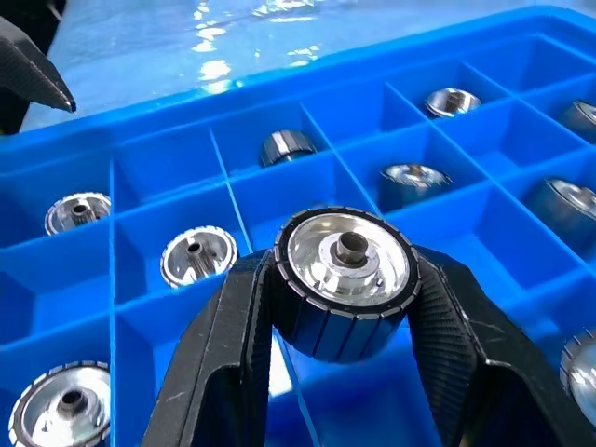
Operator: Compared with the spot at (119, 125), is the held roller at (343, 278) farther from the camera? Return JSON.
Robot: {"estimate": false}
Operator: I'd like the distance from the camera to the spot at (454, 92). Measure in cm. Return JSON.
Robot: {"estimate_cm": 21.4}
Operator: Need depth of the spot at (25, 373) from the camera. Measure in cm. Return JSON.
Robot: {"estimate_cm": 13.6}
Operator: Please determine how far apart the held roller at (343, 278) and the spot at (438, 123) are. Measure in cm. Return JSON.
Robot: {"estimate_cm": 14.4}
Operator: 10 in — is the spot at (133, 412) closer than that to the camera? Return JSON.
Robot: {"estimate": true}
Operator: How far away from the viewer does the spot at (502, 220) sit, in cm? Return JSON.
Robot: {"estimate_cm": 15.9}
